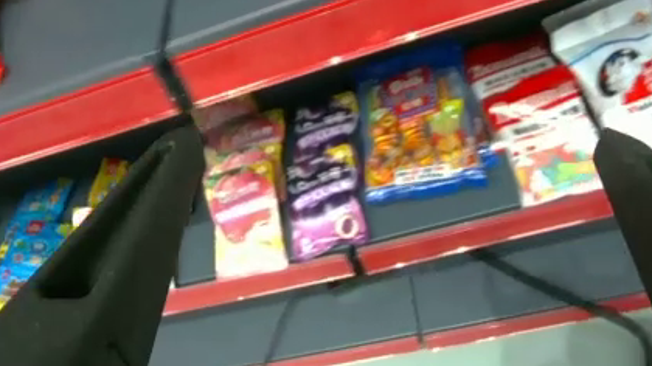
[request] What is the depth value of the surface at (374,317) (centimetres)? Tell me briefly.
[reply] The range from the camera to the surface at (374,317) is 106.5 centimetres.
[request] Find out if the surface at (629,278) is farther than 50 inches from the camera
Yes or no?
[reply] no
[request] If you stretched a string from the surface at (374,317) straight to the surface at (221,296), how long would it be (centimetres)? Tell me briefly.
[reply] The Euclidean distance from the surface at (374,317) to the surface at (221,296) measures 38.0 centimetres.
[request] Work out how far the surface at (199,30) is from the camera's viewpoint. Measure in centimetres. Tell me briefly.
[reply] The estimated depth of the surface at (199,30) from the camera is 36.3 centimetres.
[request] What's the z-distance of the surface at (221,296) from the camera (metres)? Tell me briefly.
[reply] The distance from the camera to the surface at (221,296) is 0.809 metres.
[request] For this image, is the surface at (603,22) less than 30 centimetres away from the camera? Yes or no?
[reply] no
